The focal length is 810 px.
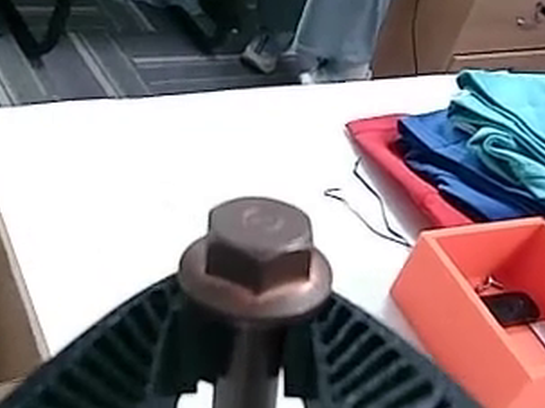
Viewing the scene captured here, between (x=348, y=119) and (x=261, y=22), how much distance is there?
1210 mm

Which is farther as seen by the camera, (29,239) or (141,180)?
(141,180)

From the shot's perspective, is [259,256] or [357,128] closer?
[259,256]

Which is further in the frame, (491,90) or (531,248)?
(491,90)

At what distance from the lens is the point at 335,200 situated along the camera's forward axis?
53.1 cm

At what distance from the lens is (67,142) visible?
494 millimetres

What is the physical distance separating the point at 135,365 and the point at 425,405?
0.120ft

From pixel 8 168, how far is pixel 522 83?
37.7cm

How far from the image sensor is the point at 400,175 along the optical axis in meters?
0.550

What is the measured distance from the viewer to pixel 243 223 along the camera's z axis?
118 millimetres

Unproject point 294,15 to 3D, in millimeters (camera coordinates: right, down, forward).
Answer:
(46, -406, 1720)

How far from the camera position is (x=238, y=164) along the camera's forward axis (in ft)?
1.740

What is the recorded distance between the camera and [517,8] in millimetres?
1813

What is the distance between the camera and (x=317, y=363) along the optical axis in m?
0.107

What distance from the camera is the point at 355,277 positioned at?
48.2 centimetres

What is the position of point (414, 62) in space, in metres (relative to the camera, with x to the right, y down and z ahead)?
(0.330, -0.329, 1.859)

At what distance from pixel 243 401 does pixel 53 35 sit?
1.636 m
